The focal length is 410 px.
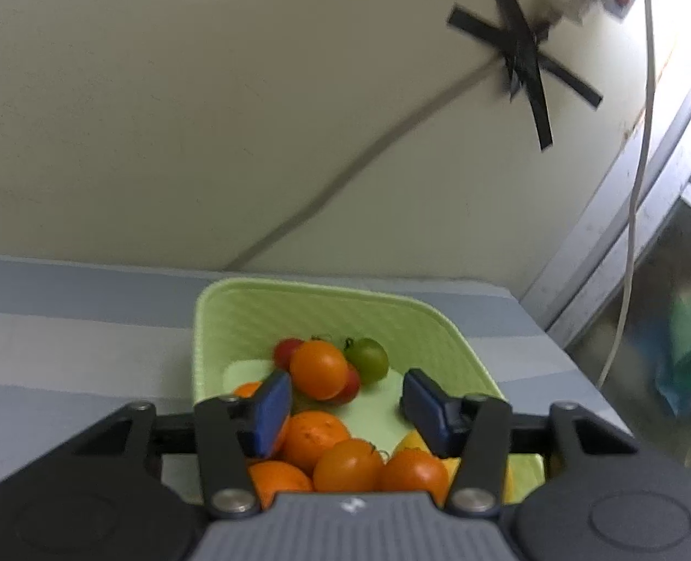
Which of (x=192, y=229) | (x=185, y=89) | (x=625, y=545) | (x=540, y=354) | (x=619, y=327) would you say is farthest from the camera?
(x=540, y=354)

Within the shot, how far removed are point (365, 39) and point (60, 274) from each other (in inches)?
11.07

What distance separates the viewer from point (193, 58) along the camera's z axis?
0.721ft

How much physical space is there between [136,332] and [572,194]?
1.641 feet

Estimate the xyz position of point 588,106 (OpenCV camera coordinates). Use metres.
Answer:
(0.270, -0.196, 0.366)

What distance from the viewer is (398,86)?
287 millimetres

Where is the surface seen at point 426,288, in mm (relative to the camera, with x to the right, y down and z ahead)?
(86, 9, 427)

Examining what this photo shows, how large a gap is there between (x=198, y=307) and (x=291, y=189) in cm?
14.6

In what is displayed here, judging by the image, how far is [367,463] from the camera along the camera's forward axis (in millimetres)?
164

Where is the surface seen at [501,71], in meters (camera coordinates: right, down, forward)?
(0.136, -0.184, 0.304)

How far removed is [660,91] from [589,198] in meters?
0.191

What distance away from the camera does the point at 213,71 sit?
232mm

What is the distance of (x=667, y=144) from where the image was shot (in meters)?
0.392

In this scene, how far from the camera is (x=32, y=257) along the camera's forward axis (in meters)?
0.251

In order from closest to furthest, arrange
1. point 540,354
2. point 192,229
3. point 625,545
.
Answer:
point 625,545 → point 192,229 → point 540,354

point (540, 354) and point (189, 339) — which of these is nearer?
point (189, 339)

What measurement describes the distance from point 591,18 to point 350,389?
16.07 inches

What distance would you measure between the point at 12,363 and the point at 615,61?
1.969 ft

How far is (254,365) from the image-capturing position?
25.7cm

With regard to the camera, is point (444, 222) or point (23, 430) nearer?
point (23, 430)

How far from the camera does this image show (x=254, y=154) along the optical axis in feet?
0.933

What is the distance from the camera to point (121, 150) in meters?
0.240
